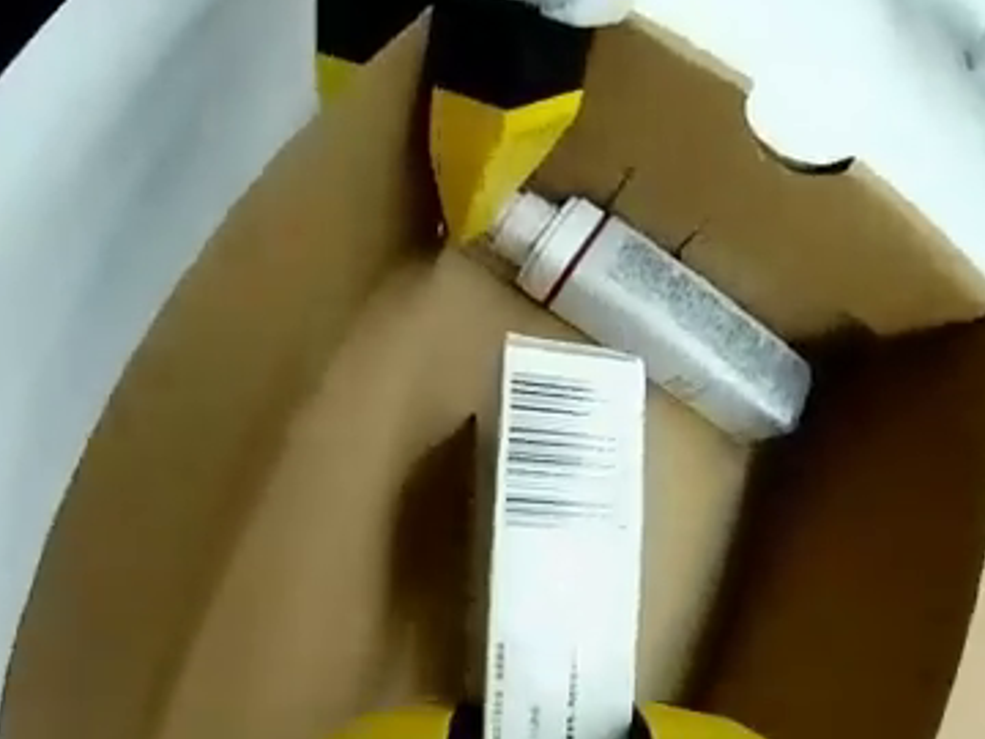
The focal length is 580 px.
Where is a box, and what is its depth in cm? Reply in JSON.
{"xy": [909, 587], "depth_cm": 11.2}
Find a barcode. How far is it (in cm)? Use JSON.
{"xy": [565, 450], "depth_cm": 10.5}
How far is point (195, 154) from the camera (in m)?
0.156
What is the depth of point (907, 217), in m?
0.106
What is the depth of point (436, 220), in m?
0.163
